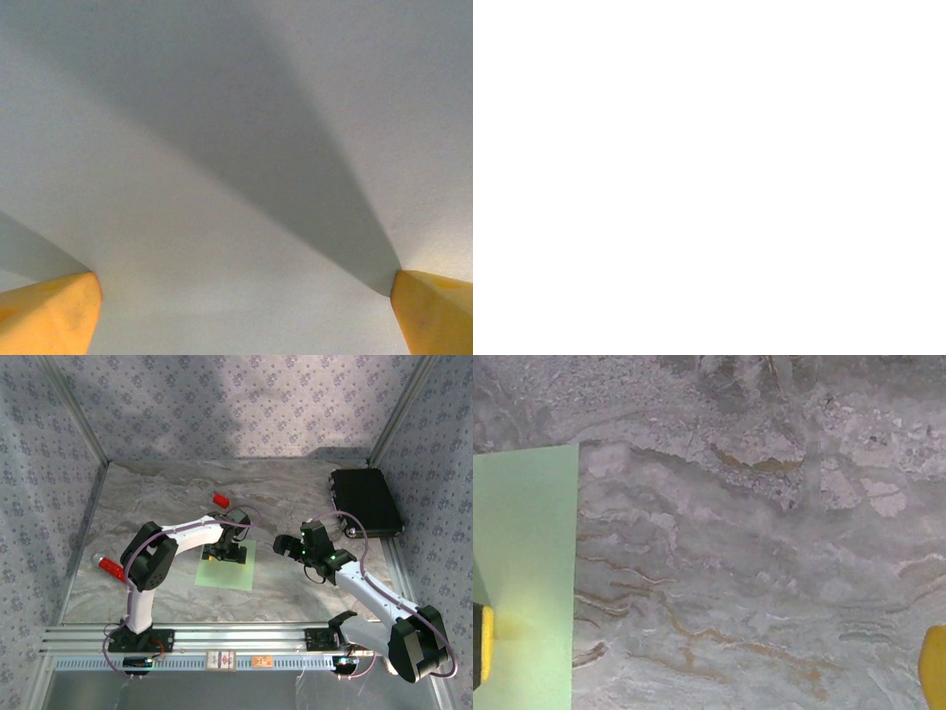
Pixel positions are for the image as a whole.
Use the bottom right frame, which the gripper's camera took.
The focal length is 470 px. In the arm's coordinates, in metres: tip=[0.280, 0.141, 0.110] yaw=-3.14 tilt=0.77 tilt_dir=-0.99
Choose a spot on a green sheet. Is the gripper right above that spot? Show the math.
Green sheet: pixel (484, 525)
Where the gripper would land: (810, 608)
Gap right in the picture ≈ -0.177 m
Gap up in the picture ≈ 0.039 m
Picture right, in the arm's axes = (cos(yaw), sin(yaw)) = (cos(-3.14), sin(-3.14)) = (-1.000, -0.002)
Picture up, in the arm's axes = (-sin(yaw), cos(yaw)) = (0.002, -1.000)
Move = gap right × picture right + gap up × picture up = -0.177 × (-1.000, -0.002) + 0.039 × (0.002, -1.000) = (0.177, -0.039) m
Goal = tip + move = (0.280, 0.141) + (0.177, -0.039) = (0.457, 0.102) m
Distance to move = √(0.177² + (-0.039)²) = 0.181 m
Lined up (within 0.02 m)? 0.181 ≥ 0.02, so no
